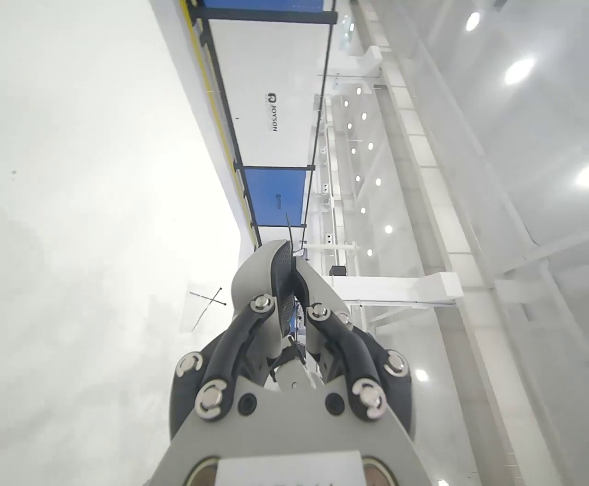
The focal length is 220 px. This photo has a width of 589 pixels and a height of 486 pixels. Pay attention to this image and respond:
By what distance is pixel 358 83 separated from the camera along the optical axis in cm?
508.6

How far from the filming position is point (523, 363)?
249.5 centimetres

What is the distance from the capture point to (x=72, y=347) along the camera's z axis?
0.599ft

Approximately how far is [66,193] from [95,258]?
65mm

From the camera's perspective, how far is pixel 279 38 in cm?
160.8

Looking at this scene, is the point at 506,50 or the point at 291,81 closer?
the point at 291,81

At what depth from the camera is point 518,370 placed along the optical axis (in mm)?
2527

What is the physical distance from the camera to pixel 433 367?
3360 mm

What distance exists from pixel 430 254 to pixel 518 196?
1397 millimetres

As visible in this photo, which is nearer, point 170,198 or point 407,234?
point 170,198

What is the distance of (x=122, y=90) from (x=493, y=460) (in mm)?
4420

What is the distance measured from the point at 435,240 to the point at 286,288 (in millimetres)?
4384

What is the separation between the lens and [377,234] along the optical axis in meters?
4.639

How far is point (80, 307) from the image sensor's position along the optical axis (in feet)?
0.628

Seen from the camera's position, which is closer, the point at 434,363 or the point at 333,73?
the point at 434,363

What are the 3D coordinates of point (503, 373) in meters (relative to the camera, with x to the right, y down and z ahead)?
(2.668, 1.460, 2.525)

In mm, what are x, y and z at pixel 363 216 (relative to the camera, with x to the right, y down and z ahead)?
(1823, -1024, 5188)

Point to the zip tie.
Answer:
(291, 240)
